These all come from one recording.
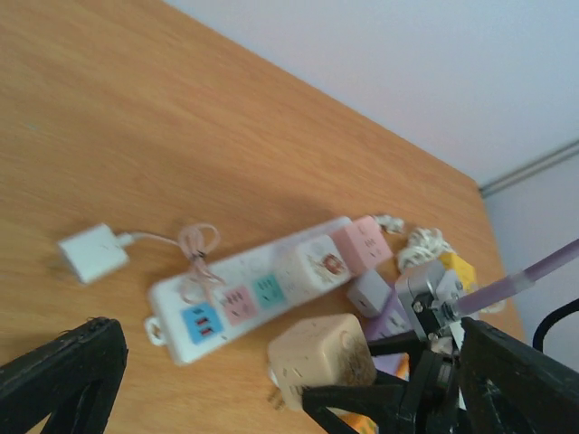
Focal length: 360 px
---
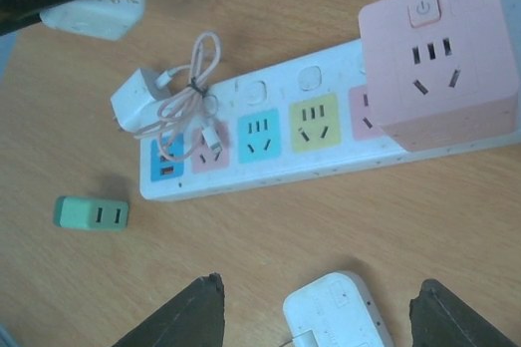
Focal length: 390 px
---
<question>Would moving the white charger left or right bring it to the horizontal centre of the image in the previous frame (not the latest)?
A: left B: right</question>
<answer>B</answer>
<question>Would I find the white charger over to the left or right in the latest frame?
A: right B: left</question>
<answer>A</answer>
